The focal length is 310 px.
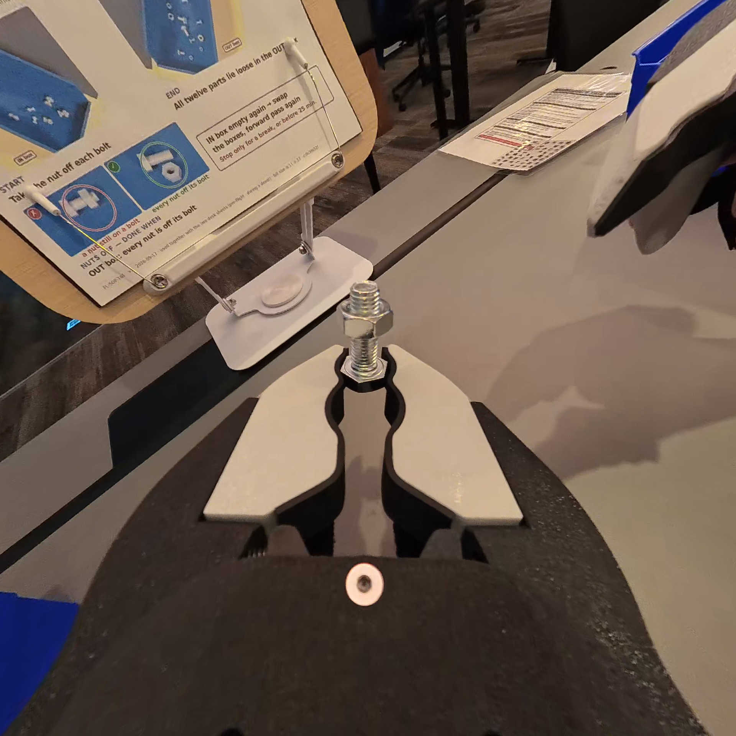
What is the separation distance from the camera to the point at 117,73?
0.720 ft

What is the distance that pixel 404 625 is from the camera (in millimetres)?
45

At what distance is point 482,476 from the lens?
0.237ft

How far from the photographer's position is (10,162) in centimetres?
20.9

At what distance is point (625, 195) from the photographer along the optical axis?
89 millimetres

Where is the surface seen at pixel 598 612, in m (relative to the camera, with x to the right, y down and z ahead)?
(0.038, 0.040, 0.050)

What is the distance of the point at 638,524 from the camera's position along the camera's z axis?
0.184 metres

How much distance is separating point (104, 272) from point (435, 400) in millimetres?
287

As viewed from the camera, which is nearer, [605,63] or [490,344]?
[490,344]

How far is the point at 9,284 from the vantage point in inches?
150.31

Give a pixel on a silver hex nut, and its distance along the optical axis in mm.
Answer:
(366,324), 96 mm

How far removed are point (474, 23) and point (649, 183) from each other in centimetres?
540.6

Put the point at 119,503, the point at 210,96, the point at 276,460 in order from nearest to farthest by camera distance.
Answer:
the point at 276,460 < the point at 210,96 < the point at 119,503

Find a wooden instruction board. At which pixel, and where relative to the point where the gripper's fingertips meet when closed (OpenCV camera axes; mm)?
(160,139), offset (-160, -169, 95)

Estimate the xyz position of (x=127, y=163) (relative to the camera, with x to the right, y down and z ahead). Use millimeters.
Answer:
(-183, -155, 235)

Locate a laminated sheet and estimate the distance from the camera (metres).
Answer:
[549,123], 0.483 metres

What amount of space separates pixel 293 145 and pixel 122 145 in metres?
0.130

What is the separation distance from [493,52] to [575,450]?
14.107 feet

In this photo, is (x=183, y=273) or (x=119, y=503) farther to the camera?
(x=119, y=503)

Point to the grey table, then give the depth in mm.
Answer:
[518,358], 269 mm

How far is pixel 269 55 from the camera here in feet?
0.837

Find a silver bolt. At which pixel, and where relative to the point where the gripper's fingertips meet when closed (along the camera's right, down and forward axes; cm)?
[363,294], offset (0.0, -1.5, -5.0)
